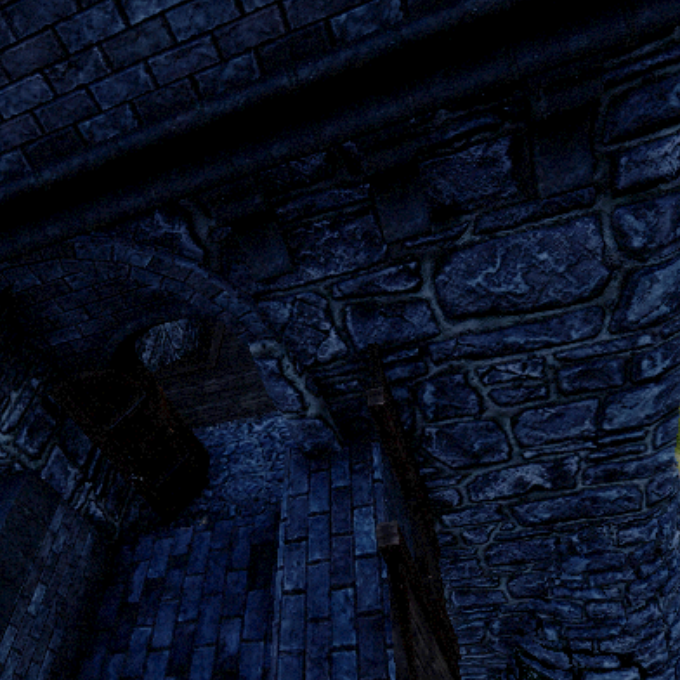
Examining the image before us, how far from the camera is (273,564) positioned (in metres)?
5.82

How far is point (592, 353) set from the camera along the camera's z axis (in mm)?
4846

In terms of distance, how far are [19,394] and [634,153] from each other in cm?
586

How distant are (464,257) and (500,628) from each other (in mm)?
6454

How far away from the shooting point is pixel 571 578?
711 centimetres

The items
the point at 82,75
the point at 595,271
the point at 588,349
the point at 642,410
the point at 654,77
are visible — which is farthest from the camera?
the point at 642,410

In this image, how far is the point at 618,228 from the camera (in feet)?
13.5

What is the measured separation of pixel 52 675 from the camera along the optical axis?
16.9ft

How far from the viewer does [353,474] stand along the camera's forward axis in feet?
16.8

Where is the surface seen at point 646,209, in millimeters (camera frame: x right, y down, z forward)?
(2033, -872, 4025)

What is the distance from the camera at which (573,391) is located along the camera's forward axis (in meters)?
5.13

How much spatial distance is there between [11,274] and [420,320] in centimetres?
325

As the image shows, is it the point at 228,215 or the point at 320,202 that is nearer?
the point at 228,215

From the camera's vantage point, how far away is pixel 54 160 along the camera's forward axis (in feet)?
10.2

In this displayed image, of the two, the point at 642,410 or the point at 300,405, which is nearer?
the point at 300,405

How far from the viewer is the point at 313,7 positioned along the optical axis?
2.74 meters

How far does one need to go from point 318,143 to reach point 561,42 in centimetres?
130

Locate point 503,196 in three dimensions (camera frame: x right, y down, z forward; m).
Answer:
(1.08, -0.96, 3.93)

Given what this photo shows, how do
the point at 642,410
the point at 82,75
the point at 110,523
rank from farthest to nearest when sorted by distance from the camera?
the point at 110,523 → the point at 642,410 → the point at 82,75

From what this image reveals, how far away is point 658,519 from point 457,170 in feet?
16.4

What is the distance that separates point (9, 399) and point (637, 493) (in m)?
6.65

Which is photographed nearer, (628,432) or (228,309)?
(228,309)

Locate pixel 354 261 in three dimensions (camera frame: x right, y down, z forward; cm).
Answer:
(9, -58, 421)
